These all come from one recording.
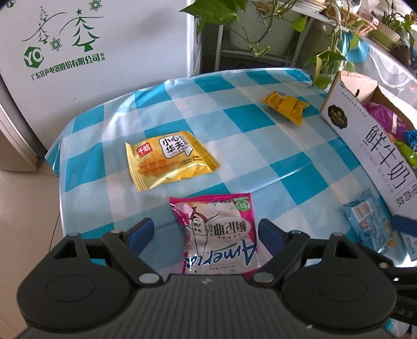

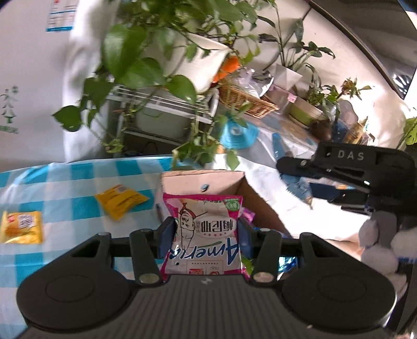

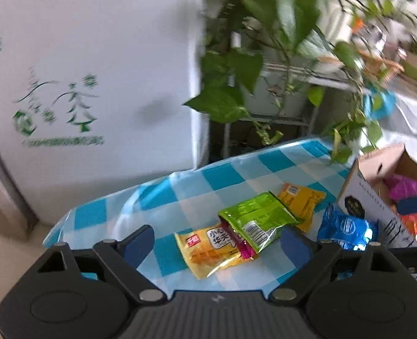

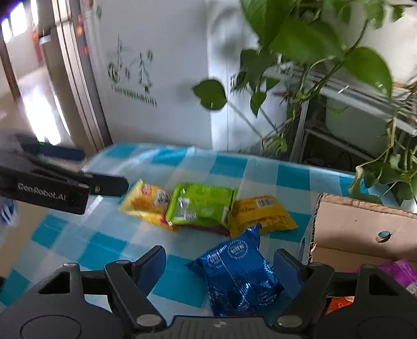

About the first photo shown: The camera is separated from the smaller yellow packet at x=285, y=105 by 247 millimeters.
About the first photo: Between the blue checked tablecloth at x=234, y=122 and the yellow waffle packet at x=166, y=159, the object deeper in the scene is the blue checked tablecloth.
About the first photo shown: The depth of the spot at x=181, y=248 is 150 millimeters.
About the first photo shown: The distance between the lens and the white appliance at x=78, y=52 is 243 millimeters.
